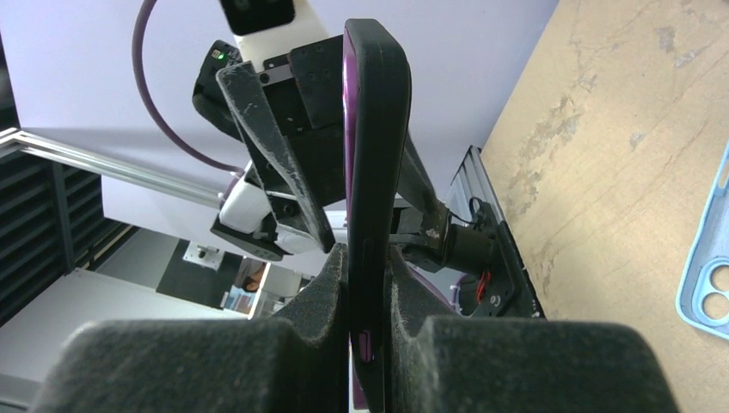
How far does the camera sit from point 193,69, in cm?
68.9 cm.
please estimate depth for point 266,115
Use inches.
8.3 in.
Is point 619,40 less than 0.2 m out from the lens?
No.
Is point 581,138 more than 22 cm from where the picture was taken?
Yes.
